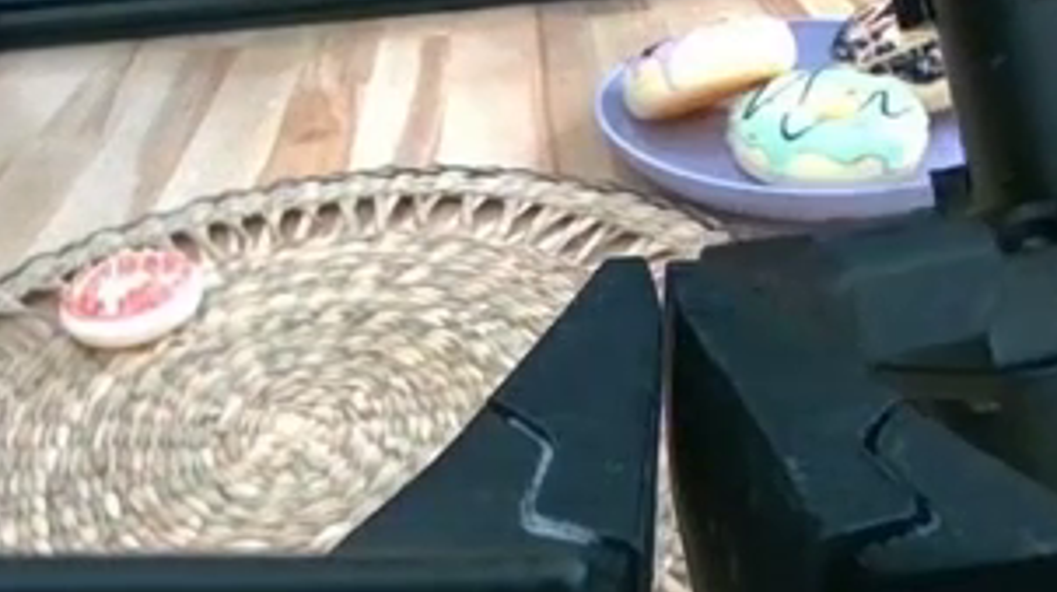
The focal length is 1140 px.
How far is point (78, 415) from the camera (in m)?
0.373
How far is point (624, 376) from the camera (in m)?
0.079
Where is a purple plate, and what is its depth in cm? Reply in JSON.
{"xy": [680, 148], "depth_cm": 51.3}
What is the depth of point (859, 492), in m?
0.064
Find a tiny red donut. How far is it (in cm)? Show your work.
Pixel: (134, 296)
Edges: (61, 299), (201, 299)
Span in pixels = 201 − 61 = 140 px
Real span ≈ 5.0 cm
Depth = focal length × real span / span in pixels = 1140 × 5.0 / 140 = 40.7 cm
